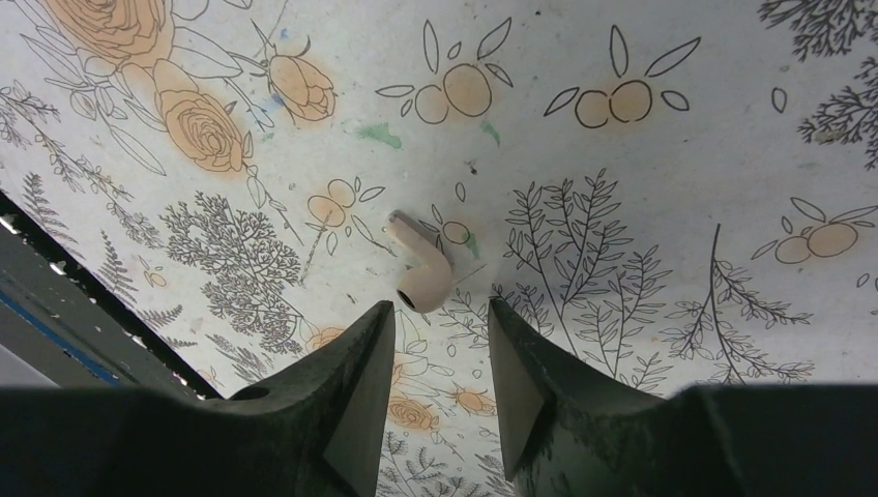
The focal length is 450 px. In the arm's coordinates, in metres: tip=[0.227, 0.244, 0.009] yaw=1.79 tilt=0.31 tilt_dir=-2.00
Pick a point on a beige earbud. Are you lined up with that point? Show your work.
Beige earbud: at (425, 284)
Spot straight below the gripper: (445, 296)
Gap right in the picture ~ -0.004 m
Gap up in the picture ~ 0.014 m
Picture right, in the arm's axes = (cos(yaw), sin(yaw)) = (cos(1.79), sin(1.79)) = (-0.217, 0.976)
Picture up, in the arm's axes = (-sin(yaw), cos(yaw)) = (-0.976, -0.217)
Move = gap right * picture right + gap up * picture up = -0.004 * (-0.217, 0.976) + 0.014 * (-0.976, -0.217) = (-0.013, -0.007) m
Goal = tip + move = (0.227, 0.244) + (-0.013, -0.007) = (0.214, 0.237) m
Distance to move = sqrt((-0.013)**2 + (-0.007)**2) = 0.015 m
Lined up (within 0.02 m)? 0.015 < 0.02, so yes
